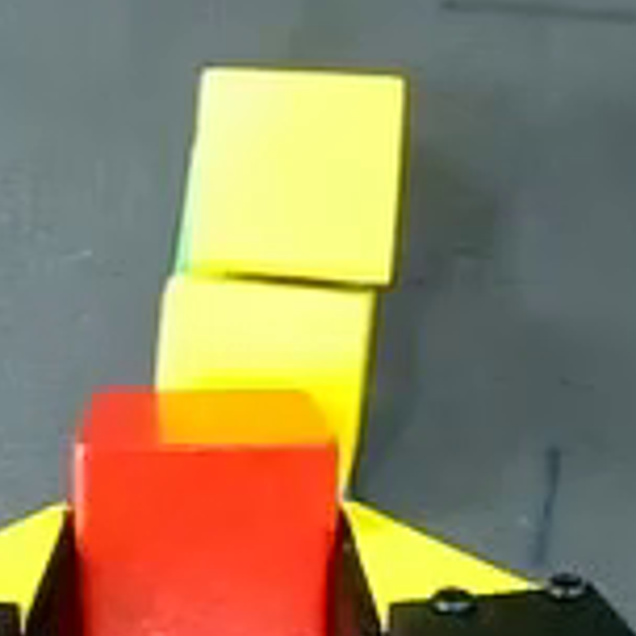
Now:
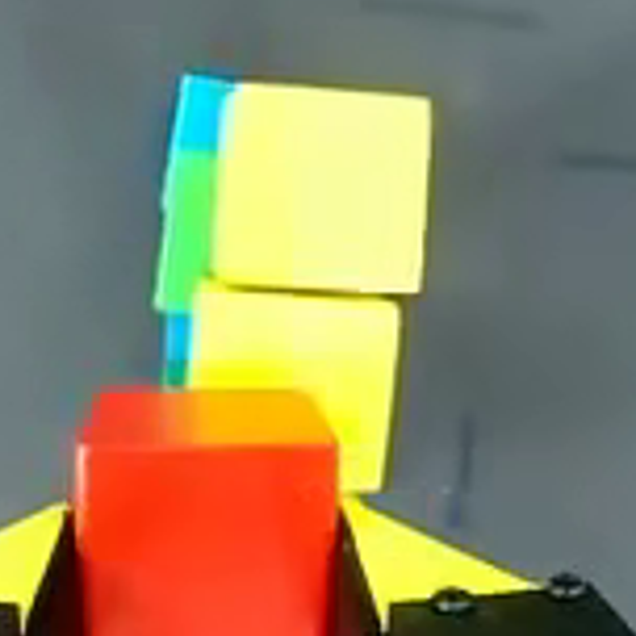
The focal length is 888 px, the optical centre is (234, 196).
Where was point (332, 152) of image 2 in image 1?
[305, 132]
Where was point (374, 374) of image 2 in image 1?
[348, 367]
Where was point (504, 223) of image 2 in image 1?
[599, 233]
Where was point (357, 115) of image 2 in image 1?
[331, 92]
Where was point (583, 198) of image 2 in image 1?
out of view
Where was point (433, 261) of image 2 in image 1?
[520, 273]
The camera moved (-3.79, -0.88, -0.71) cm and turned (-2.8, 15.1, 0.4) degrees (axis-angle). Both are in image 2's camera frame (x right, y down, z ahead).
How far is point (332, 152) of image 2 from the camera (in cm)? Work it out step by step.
Same point in image 1: (305, 132)
Lens distortion: small
With the camera's turn undone = (305, 132) rotated by (2.8, -15.1, -0.4) degrees = (68, 87)
Shift in x = 68 − 332 = -264 px
Pixels from centre = 68 − 234 = -166 px
Depth = (focal length × move right − pixels from centre × move ahead) ÷ shift = (888 × (-3.79) − (-166) × (-0.71)) ÷ (-264) = (-3365.52 − 117.86) ÷ (-264) = -3483.38 ÷ (-264) = 13.2 cm
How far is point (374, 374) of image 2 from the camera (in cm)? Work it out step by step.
Same point in image 1: (348, 367)
Lens distortion: small
With the camera's turn undone = (348, 367) rotated by (2.8, -15.1, -0.4) degrees = (114, 322)
Shift in x = 114 − 374 = -260 px
Pixels from centre = 114 − 234 = -120 px
Depth = (focal length × move right − pixels from centre × move ahead) ÷ shift = (888 × (-3.79) − (-120) × (-0.71)) ÷ (-260) = (-3365.52 − 85.2) ÷ (-260) = -3450.72 ÷ (-260) = 13.3 cm
